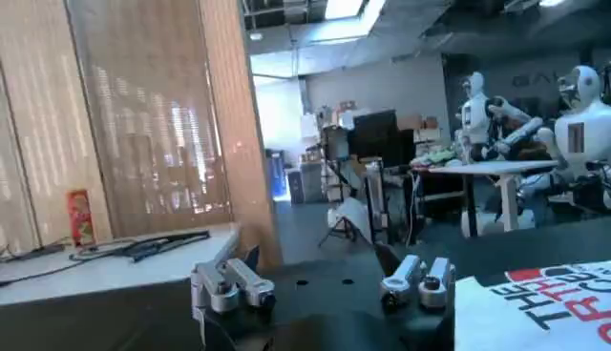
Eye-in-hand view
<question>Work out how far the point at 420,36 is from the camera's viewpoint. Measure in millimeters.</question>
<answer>Approx. 6310 mm.</answer>
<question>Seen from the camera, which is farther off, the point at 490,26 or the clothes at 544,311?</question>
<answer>The point at 490,26.</answer>
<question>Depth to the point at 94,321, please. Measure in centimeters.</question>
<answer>Approx. 49.4 cm.</answer>
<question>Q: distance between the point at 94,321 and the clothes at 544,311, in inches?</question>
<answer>Approx. 24.5 in.</answer>
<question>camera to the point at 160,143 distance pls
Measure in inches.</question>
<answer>Approx. 52.7 in.</answer>
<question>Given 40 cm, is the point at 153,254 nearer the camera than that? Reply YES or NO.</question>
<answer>NO.</answer>
